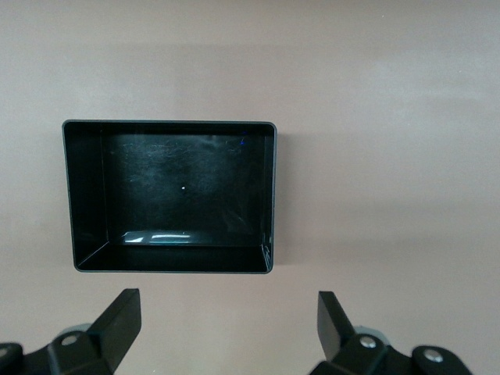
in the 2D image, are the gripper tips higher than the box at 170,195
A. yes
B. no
B. no
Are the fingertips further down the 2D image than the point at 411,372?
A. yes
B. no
B. no
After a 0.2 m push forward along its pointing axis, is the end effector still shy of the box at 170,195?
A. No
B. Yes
B. Yes
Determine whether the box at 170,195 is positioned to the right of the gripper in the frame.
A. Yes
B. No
B. No
